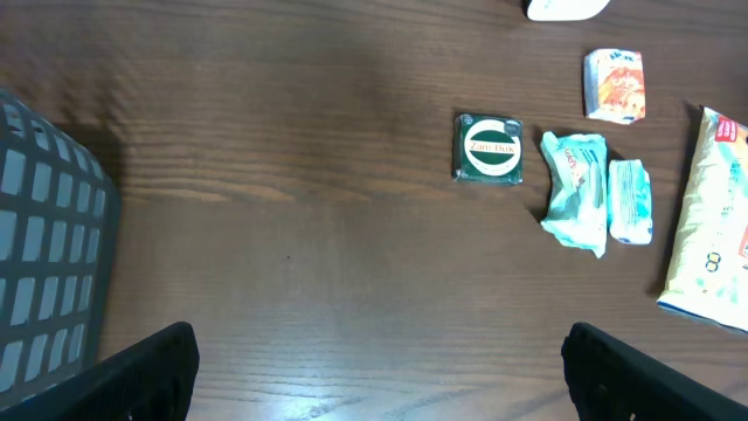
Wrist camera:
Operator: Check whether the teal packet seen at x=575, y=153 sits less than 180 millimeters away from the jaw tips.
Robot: no
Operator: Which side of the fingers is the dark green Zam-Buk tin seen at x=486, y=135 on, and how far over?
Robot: 10.6 centimeters right
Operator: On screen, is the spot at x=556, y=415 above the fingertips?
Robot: no
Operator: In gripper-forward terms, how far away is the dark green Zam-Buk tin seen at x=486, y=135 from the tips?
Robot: 28.9 centimeters
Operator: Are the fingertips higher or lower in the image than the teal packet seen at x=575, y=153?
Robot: lower
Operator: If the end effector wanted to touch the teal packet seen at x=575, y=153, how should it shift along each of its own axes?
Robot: 19.4 centimeters right / 3.9 centimeters down / 28.6 centimeters forward
